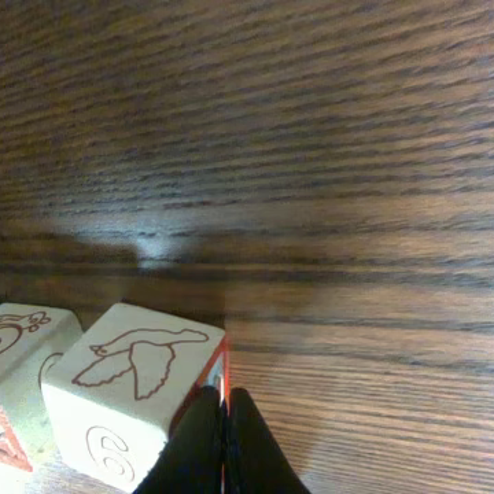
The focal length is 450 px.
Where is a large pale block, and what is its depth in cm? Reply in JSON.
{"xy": [120, 384], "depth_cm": 9.1}
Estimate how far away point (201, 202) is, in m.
0.092
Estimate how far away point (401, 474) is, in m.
0.104
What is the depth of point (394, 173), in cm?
7.4
